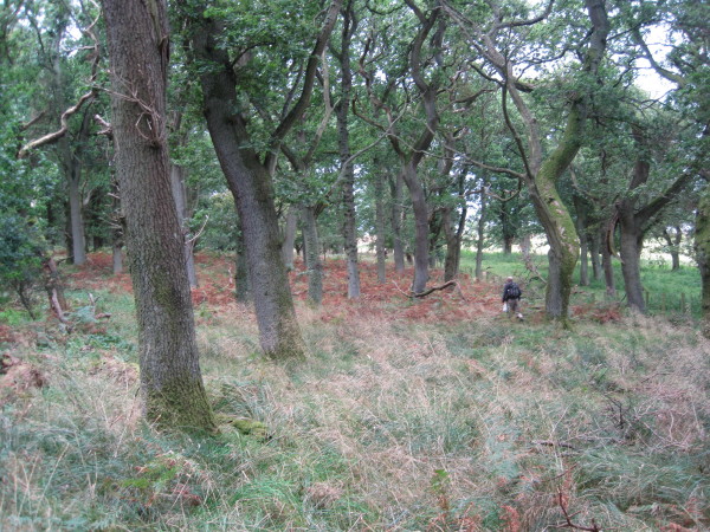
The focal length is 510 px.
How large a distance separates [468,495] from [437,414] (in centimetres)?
139

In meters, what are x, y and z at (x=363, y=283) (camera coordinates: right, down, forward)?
(0.43, 0.84, 24.83)

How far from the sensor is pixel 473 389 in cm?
616

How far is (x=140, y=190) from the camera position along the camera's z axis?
4684mm

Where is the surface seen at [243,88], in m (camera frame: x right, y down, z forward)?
(-1.96, -3.12, 8.92)

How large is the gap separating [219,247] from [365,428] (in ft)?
62.9

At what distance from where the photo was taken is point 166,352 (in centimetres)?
472

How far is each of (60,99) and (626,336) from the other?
73.1 ft

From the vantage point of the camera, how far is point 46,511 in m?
2.86

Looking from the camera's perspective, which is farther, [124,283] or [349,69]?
[124,283]

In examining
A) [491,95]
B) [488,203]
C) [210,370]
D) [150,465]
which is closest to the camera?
[150,465]

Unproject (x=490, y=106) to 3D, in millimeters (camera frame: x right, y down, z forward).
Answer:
(5647, -6633, 21250)

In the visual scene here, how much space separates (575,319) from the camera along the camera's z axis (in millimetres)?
14109

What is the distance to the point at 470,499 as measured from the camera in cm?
349

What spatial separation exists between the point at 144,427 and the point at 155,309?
1.05 meters

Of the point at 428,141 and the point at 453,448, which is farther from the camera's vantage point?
the point at 428,141

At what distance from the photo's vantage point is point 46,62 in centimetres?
2094

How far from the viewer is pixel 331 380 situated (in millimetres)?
6684

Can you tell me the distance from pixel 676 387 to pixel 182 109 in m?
8.59

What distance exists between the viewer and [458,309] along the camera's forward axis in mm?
14852

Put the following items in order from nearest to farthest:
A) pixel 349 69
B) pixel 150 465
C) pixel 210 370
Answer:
1. pixel 150 465
2. pixel 210 370
3. pixel 349 69

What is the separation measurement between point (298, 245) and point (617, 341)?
111 feet

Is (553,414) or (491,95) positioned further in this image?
(491,95)
